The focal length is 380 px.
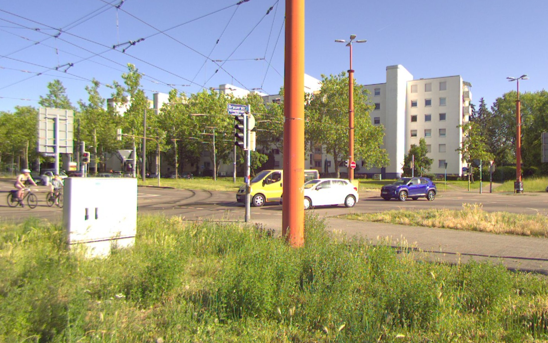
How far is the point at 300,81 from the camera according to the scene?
25.0 ft

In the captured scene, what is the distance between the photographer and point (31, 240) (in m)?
6.62

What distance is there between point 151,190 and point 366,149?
3348 cm

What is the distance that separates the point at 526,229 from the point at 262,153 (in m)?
67.4

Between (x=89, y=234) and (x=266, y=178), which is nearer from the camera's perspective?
(x=89, y=234)

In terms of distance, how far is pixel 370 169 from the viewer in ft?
247

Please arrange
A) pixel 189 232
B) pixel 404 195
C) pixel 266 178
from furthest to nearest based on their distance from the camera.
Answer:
1. pixel 404 195
2. pixel 266 178
3. pixel 189 232

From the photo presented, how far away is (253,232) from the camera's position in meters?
8.66

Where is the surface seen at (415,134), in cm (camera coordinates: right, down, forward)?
(2702, -676, 7033)

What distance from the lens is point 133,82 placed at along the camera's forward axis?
158 feet

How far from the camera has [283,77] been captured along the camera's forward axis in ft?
25.1

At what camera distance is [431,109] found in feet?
225

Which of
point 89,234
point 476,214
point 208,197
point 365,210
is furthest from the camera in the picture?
point 208,197

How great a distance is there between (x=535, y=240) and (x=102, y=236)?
9.11 meters

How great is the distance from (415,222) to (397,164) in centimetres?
5968

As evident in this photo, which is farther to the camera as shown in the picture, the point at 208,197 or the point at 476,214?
the point at 208,197

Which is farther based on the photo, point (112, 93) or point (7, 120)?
point (7, 120)

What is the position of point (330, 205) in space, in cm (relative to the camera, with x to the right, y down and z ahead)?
(278, 158, 1853)

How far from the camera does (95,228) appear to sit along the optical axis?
713cm

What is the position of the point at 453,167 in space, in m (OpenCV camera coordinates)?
(32.64, -0.77, 66.46)

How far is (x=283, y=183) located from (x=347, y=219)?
562 cm

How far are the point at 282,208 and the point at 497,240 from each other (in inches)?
199

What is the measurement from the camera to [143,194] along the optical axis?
29.0 m
